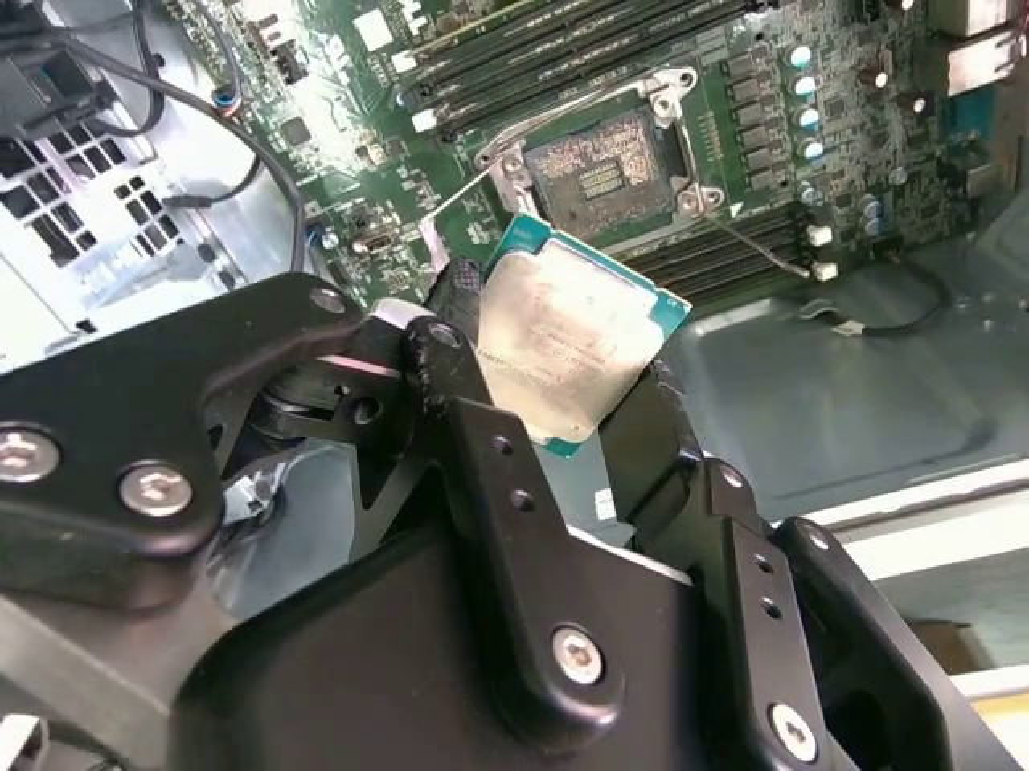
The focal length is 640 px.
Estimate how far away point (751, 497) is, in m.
0.12
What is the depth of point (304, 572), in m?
0.30
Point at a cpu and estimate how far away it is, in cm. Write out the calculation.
Pixel: (568, 347)
Edge pixels: (481, 296), (634, 385)
Size in the image = √((634 - 481)² + (385 - 296)²) = 177 px
Physical size ≈ 4.2 cm
Distance = focal length × physical size / size in the image = 640 × 4.2 / 177 = 15.2 cm
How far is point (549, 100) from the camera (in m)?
0.28
